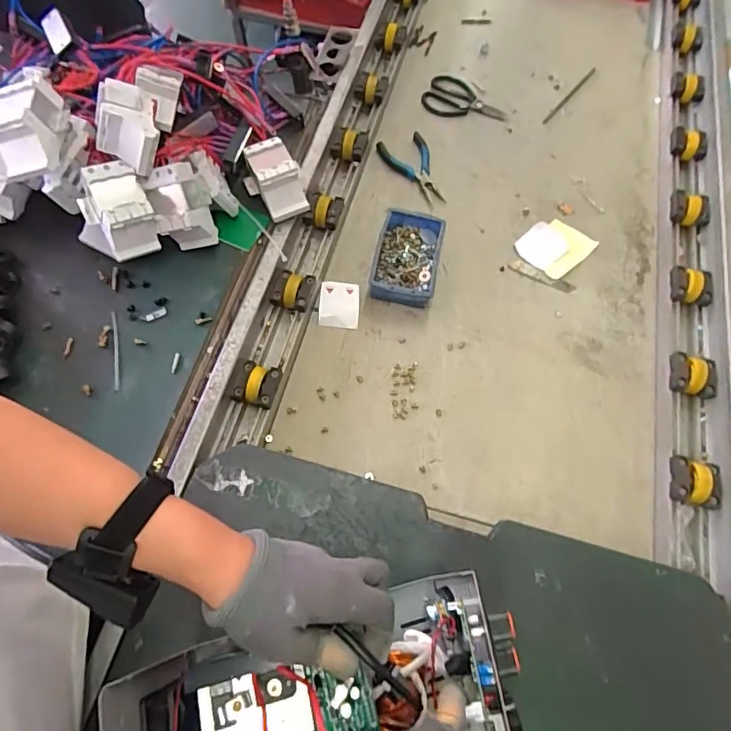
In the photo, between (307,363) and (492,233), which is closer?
(307,363)

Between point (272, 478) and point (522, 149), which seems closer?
point (272, 478)

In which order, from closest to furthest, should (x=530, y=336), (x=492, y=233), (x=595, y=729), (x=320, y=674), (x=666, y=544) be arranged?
(x=320, y=674) → (x=595, y=729) → (x=666, y=544) → (x=530, y=336) → (x=492, y=233)

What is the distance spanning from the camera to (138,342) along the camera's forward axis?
0.642m

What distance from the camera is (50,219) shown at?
2.231ft

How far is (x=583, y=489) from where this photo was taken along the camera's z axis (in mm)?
673

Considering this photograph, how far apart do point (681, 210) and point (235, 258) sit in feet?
2.302

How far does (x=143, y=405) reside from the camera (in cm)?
61.4

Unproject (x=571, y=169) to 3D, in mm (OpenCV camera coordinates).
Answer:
(368, -352, 886)

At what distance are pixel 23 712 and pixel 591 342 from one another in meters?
0.740

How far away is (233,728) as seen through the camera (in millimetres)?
370

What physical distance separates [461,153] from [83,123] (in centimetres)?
59.6

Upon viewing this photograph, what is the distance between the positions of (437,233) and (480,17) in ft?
2.014

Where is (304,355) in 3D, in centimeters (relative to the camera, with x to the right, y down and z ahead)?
(-8.6, -1.6, 71.4)

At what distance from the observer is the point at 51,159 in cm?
56.8

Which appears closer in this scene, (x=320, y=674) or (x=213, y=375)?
(x=320, y=674)

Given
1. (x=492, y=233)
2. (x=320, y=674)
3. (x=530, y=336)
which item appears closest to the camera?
(x=320, y=674)

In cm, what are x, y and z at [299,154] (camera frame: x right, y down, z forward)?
(-10.4, -33.4, 77.8)

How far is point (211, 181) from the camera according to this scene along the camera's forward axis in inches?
26.01

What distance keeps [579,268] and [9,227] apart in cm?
83.6

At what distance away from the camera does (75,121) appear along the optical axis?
629 mm

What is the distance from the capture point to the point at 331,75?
0.859m

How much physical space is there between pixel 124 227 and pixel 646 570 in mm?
705
